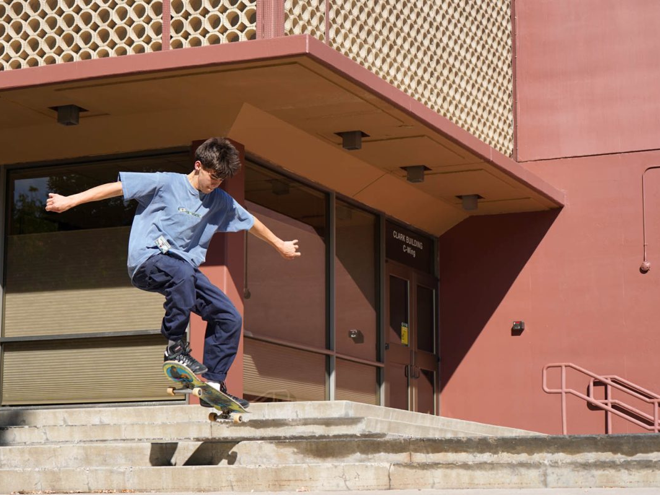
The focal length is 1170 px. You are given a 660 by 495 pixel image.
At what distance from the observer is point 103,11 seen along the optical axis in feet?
33.4

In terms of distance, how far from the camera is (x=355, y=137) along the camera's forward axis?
11.5 m

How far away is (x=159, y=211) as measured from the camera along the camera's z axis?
7528mm

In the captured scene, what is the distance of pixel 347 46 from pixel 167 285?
3.77 meters

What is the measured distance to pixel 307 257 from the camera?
1259 centimetres

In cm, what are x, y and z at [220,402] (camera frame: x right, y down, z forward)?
(-73, 104, 782)

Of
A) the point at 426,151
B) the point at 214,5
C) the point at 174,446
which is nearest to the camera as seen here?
the point at 174,446

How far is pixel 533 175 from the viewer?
13.7 metres

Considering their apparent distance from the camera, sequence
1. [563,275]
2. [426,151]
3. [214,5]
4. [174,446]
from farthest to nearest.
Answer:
[563,275] > [426,151] > [214,5] > [174,446]

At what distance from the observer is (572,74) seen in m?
14.7

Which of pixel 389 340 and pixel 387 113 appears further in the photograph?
pixel 389 340

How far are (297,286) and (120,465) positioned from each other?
4516 millimetres

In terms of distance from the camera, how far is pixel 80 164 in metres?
11.6

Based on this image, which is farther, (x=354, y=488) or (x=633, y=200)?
(x=633, y=200)

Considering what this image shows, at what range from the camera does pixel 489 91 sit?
549 inches

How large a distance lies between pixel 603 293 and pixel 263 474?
315 inches

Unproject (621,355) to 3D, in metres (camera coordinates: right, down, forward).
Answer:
(3.52, 1.30, 14.05)

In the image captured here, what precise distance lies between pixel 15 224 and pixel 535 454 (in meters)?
6.61

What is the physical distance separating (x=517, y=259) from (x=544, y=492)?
8636 mm

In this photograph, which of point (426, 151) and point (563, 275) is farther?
point (563, 275)

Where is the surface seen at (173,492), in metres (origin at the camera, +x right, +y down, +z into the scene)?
(-0.98, 1.54, 7.32)

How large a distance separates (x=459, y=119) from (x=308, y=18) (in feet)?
11.3

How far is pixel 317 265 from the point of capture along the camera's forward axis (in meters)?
12.8
